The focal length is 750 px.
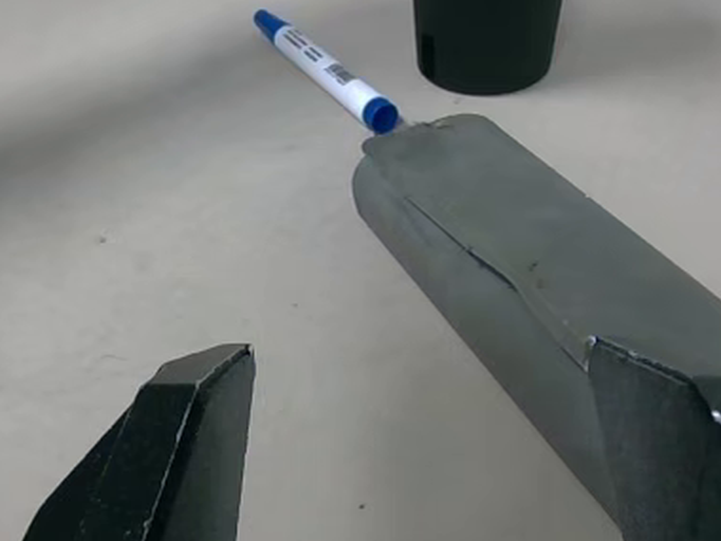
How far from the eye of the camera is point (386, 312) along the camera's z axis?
186 millimetres

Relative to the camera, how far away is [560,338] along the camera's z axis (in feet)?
0.427

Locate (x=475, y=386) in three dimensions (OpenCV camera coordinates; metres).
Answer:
(0.025, 0.025, 0.163)

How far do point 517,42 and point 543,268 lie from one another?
132 mm

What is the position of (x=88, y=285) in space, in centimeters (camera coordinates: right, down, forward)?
(-7.6, 0.4, 20.5)

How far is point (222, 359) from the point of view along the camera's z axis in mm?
94

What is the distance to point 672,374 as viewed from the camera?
8.2 cm

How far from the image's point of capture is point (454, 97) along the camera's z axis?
273mm

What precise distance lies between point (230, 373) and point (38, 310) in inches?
5.13

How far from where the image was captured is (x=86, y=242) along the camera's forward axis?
22.1 cm

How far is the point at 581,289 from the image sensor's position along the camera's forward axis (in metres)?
0.145

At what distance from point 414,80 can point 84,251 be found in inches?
5.37

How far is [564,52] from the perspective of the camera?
291 mm

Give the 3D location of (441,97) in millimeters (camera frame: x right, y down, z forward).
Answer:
(29, -62, 273)

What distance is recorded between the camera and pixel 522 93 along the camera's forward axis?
0.270 metres
